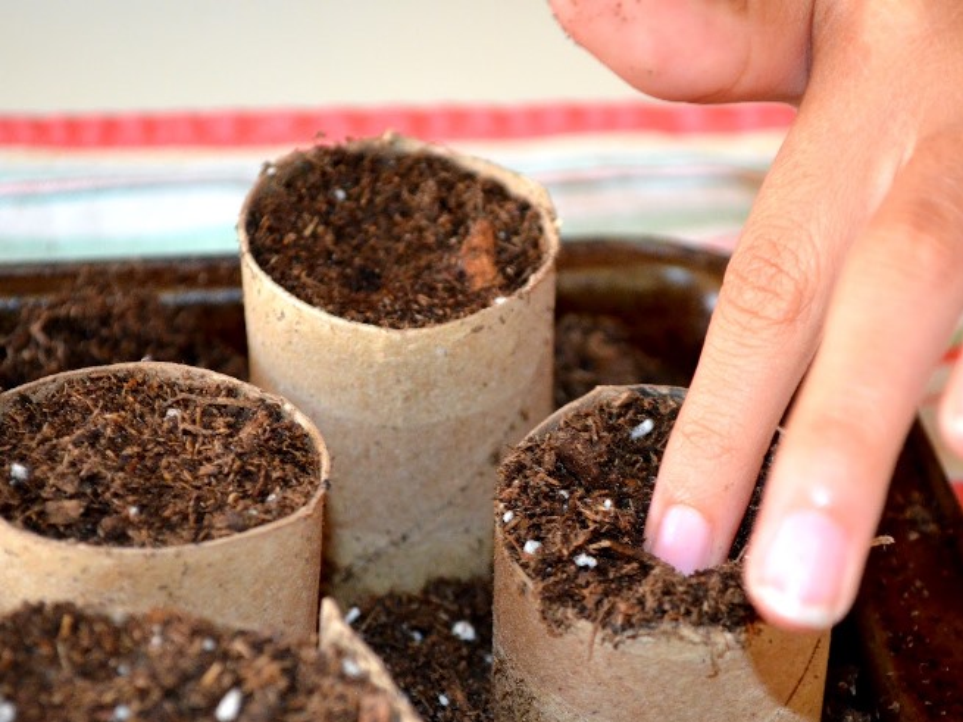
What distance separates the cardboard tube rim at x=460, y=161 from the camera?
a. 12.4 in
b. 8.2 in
a
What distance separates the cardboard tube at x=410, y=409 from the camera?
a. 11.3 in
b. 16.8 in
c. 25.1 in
a
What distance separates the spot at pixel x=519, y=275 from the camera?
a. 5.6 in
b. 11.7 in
b
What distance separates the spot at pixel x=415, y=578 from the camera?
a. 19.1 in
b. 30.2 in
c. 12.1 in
c
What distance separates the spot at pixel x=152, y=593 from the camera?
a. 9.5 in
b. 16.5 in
a
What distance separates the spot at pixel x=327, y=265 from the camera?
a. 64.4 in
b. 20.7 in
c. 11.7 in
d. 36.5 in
c
